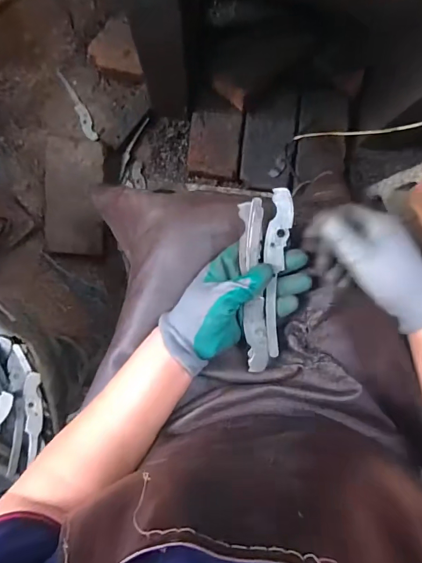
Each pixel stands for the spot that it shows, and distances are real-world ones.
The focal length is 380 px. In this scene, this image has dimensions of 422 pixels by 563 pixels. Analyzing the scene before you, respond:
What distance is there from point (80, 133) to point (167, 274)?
0.605 metres

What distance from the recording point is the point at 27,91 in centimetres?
89.7

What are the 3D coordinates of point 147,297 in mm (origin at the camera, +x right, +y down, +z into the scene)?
(-66, 17, 426)

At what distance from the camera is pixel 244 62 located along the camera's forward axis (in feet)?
2.773

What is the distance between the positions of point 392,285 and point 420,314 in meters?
0.034

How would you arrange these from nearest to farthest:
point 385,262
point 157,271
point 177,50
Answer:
point 385,262
point 157,271
point 177,50

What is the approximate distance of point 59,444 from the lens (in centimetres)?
36.0

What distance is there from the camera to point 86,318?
879 millimetres

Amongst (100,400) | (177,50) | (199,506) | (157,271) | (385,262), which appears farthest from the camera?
(177,50)

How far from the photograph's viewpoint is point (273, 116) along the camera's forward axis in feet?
2.744

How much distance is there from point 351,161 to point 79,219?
0.618m

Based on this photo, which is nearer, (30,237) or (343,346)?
(343,346)

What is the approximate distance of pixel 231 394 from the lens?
399 mm

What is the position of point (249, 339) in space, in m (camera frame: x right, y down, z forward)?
(0.043, 0.061, 0.402)

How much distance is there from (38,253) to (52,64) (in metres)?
0.425

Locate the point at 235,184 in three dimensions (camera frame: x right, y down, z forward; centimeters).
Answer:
(6.1, -22.2, 86.8)

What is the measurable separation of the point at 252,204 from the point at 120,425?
0.242 metres

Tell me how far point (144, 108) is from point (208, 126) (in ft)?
0.478

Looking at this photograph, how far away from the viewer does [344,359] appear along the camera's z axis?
407 mm

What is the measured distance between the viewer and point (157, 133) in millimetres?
878

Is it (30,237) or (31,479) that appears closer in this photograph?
(31,479)

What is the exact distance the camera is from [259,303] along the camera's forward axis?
0.394 meters

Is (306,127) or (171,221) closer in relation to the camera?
(171,221)
